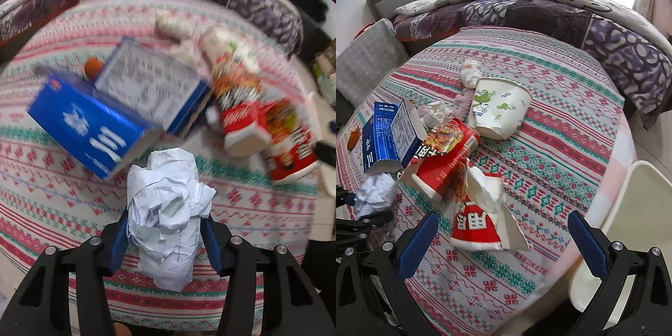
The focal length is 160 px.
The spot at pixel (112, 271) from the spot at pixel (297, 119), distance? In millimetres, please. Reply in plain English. A string stretched from the spot at pixel (112, 271) to the spot at pixel (297, 119) would measure 185mm.
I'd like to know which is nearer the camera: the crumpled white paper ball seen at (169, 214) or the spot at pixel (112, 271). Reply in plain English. Checking the crumpled white paper ball seen at (169, 214) against the spot at pixel (112, 271), the one with less depth is the spot at pixel (112, 271).
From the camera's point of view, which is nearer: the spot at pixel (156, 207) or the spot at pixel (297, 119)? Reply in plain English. Comparing the spot at pixel (156, 207) and the spot at pixel (297, 119), the smaller distance from the camera belongs to the spot at pixel (156, 207).
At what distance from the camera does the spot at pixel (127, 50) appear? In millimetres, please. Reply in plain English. The range from the camera to the spot at pixel (127, 50) is 115mm.
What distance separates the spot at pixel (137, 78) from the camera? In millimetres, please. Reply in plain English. Relative to the camera, the spot at pixel (137, 78) sits at a depth of 123mm.
